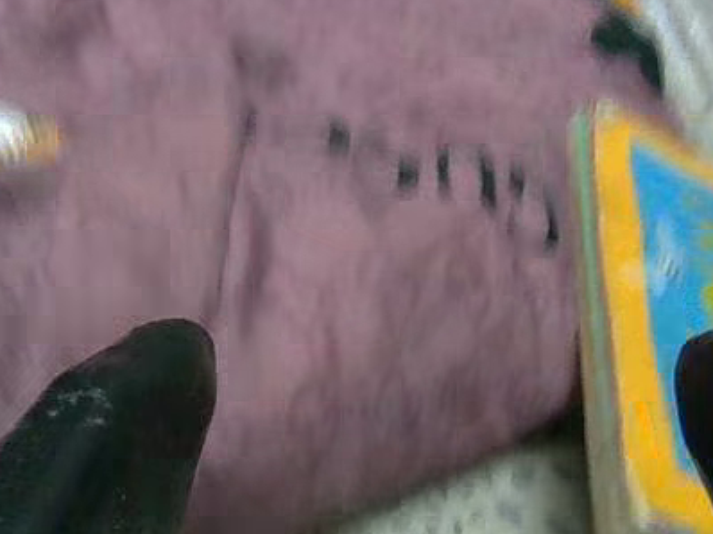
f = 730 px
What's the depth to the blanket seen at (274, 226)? Roughly 6.0in
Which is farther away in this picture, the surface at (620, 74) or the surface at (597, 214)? The surface at (620, 74)
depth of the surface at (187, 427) Roughly 3.6in
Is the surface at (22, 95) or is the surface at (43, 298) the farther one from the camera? The surface at (22, 95)
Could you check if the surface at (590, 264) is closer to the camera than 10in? Yes
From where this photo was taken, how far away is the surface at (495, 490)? Roughly 7.3in
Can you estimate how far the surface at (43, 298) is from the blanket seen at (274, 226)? Roughly 2.0in
